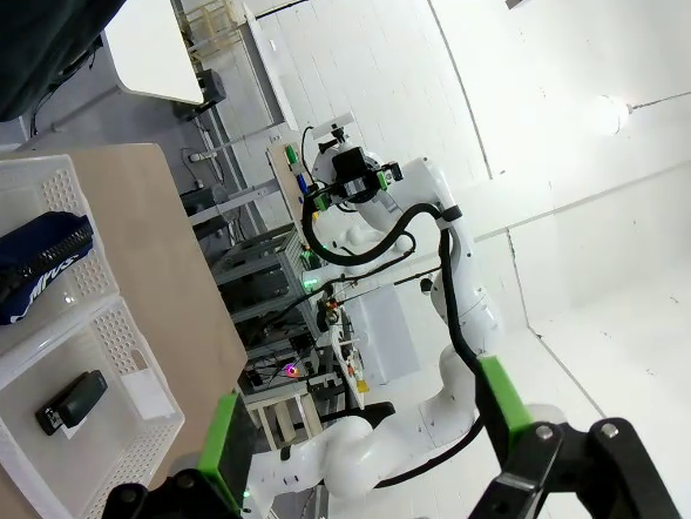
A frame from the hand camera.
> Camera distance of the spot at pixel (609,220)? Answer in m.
From the viewpoint of this photo, the spot at pixel (609,220) is 3.437 meters away.
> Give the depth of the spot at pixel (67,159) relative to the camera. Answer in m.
The spot at pixel (67,159) appears at a camera distance of 0.476 meters.
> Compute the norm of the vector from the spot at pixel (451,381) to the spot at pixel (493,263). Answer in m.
A straight line from the spot at pixel (451,381) to the spot at pixel (493,263) would be 3.051 meters long.
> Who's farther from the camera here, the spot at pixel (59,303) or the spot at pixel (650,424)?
In terms of distance to the camera, between the spot at pixel (59,303) and the spot at pixel (650,424) the larger belongs to the spot at pixel (650,424).
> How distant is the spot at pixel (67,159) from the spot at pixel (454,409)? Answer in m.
The spot at pixel (454,409) and the spot at pixel (67,159) are 0.769 meters apart.
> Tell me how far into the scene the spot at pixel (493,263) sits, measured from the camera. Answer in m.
Measured from the camera, the spot at pixel (493,263) is 3.593 meters away.
